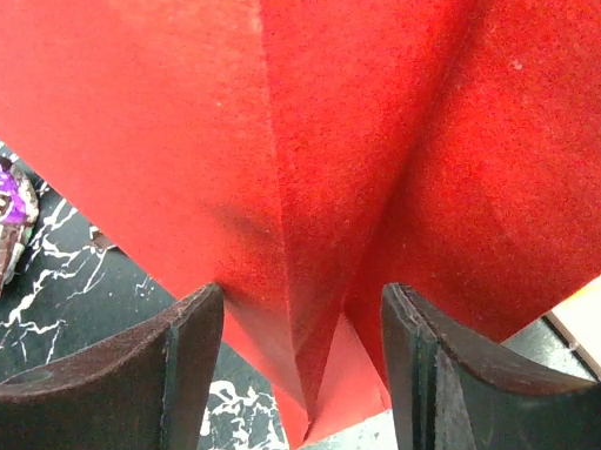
The distance between the lens and pixel (82, 330) is 33.9 centimetres.
The distance between the lens and pixel (443, 404) is 7.9 centimetres.
The distance between the lens and pixel (413, 376) is 10.2 centimetres.
The distance between the lens and pixel (480, 103) is 10.1 centimetres.
The distance between the lens and pixel (71, 294) is 35.3 centimetres.
The distance between the lens and pixel (481, 233) is 11.3 centimetres.
From where the picture was taken, pixel (482, 367) is about 7.6 centimetres away.
